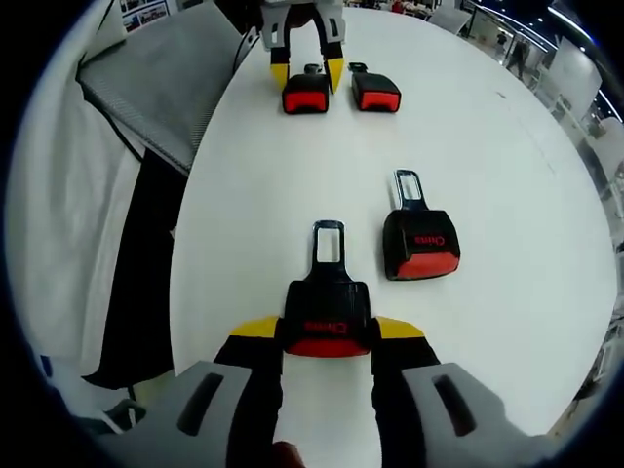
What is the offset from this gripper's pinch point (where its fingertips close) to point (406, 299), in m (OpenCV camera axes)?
(0.059, -0.014, 0.006)

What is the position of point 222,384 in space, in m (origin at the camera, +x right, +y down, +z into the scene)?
(-0.030, 0.049, 0.048)

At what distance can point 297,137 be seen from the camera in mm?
197

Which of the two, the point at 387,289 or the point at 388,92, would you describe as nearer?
the point at 387,289

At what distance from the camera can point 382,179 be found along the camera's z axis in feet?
0.57

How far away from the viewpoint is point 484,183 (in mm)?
177

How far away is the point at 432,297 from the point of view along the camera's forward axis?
131mm

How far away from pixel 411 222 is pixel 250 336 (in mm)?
120

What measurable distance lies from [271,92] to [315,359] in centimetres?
31.9

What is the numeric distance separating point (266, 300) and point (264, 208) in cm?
7.3

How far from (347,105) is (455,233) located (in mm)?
197

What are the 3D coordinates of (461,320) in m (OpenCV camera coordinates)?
(0.114, 0.069, 0.122)

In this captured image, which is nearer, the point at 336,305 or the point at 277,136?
the point at 336,305

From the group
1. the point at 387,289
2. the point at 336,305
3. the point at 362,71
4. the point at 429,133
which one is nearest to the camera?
the point at 336,305

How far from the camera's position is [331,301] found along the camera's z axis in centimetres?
11.5

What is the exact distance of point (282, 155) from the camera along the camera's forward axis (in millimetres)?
187

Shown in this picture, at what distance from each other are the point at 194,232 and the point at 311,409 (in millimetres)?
165

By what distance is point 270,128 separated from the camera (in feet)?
0.67

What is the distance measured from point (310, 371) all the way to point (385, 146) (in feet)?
0.69

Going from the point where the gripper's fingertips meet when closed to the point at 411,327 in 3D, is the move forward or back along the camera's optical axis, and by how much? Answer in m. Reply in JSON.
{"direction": "back", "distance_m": 0.037}

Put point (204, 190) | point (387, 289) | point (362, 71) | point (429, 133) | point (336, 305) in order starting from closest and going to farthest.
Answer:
point (336, 305), point (387, 289), point (204, 190), point (429, 133), point (362, 71)

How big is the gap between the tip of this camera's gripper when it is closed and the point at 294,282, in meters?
0.04

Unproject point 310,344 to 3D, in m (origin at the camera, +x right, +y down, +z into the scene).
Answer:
(-0.003, 0.060, 0.100)

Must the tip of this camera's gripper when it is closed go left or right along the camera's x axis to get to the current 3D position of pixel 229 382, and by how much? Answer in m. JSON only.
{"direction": "left", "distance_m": 0.032}

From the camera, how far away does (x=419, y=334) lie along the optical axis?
8.0 centimetres

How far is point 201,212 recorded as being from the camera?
163mm

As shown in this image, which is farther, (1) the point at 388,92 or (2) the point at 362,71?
(2) the point at 362,71
